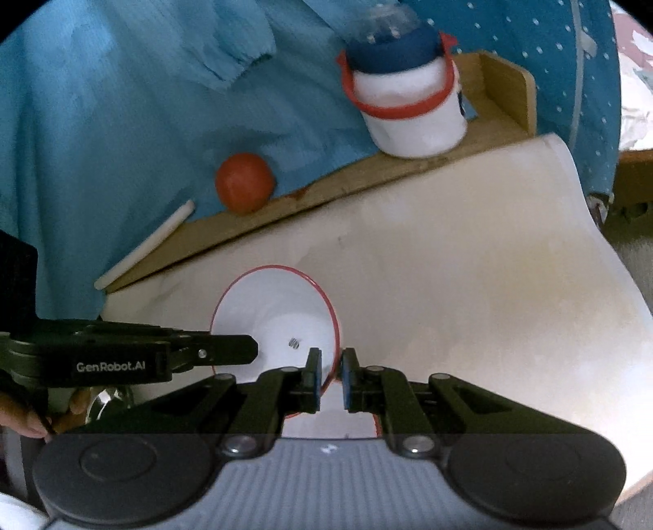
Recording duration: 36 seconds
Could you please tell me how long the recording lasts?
The recording lasts 36 seconds.
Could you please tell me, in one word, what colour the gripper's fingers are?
Black
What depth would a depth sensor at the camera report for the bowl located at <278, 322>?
Around 0.168 meters
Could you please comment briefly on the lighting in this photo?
The scene is lit well enough to see the main objects clearly, though the corners are darker.
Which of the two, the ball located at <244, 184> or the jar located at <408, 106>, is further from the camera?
The ball
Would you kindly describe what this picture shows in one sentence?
A black gripper reaches towards white dishware with red rims on a pale surface, with a reddish ball, a white stick, a blue-topped container and blue fabric beyond it.
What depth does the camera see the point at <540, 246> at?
Around 0.244 meters
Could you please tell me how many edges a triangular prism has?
Nine edges
